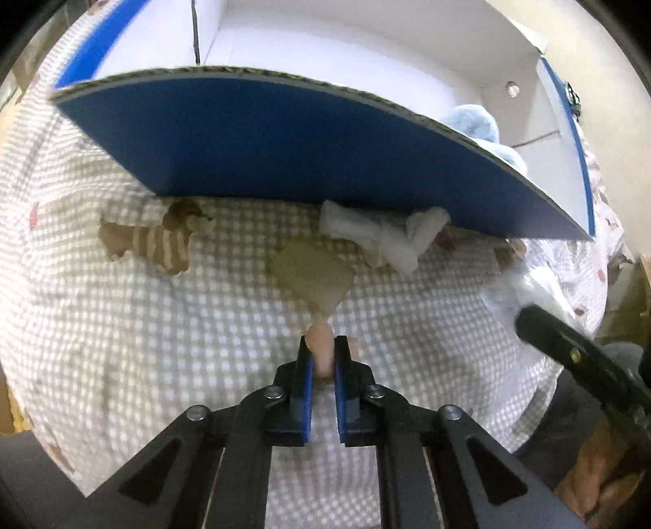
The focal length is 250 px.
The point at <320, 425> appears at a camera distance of 4.4 inches.
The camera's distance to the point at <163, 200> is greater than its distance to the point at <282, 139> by 2.2 inches.
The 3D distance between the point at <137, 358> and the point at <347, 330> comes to 4.6 inches.
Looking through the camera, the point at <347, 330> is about 5.5 inches away.
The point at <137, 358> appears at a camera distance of 3.7 inches.
